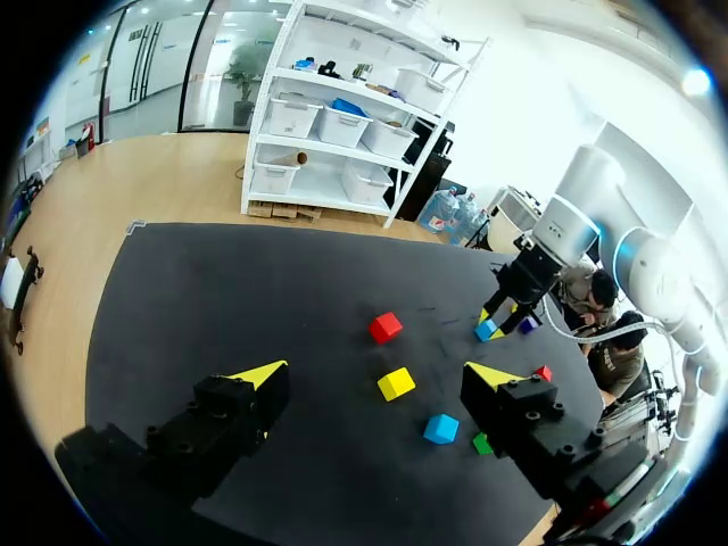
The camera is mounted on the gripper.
**Question:** From this vantage point, how far off is the spot at pixel (290, 131)?
**Answer:** About 112.9 centimetres.

**Question:** Range to the spot at pixel (348, 207)?
**Answer:** About 169.5 centimetres.

**Question:** What's the camera's distance to the spot at pixel (256, 333)?
**Answer:** About 26.6 centimetres.

**Question:** From the camera's point of view, which is nearer: the spot at pixel (529, 375) or the spot at pixel (309, 396)?
**Answer:** The spot at pixel (309, 396).

**Question:** Calculate the distance from the spot at pixel (348, 207) to the spot at pixel (573, 200).
**Answer:** About 158.0 centimetres.

**Question:** Can you tell how far the spot at pixel (573, 200) is from the camera?
**Answer:** About 24.5 centimetres.

**Question:** Range to the spot at pixel (249, 93)?
**Answer:** About 195.3 centimetres.

**Question:** what's the real distance the spot at pixel (309, 396) to the spot at pixel (290, 131)
**Answer:** About 138.3 centimetres.

